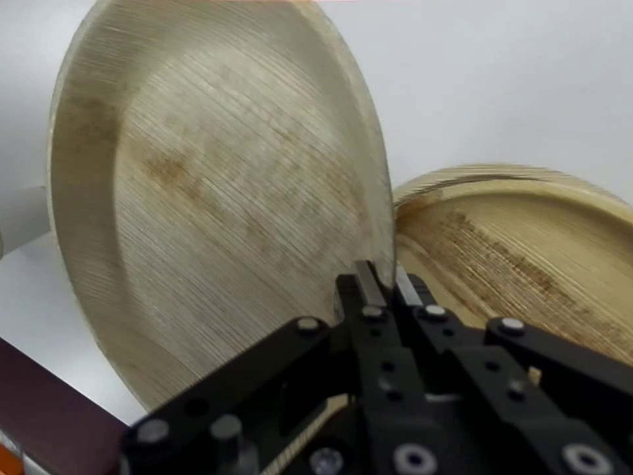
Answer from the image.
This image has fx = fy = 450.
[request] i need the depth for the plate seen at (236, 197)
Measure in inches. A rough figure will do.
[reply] 9 inches.
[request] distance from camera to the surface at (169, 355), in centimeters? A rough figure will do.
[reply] 26 centimeters.
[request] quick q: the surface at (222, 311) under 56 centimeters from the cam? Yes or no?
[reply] Yes.
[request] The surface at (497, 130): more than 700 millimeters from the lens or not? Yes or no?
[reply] No.
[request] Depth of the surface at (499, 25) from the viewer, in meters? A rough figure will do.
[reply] 0.28 meters.
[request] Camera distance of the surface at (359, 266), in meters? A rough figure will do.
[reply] 0.16 meters.
